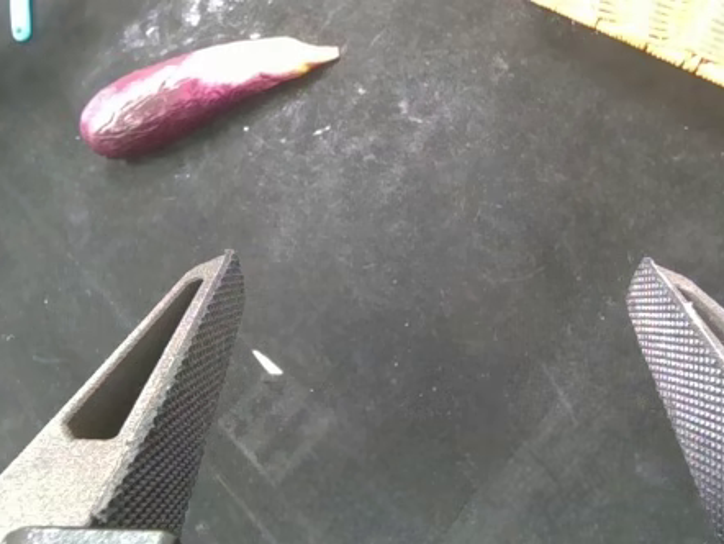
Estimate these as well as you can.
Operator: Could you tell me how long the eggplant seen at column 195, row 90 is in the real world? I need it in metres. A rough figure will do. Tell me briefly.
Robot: The length of the eggplant seen at column 195, row 90 is about 0.15 m.
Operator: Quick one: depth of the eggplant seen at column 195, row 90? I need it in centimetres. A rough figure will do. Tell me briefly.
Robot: The depth of the eggplant seen at column 195, row 90 is 33 cm.
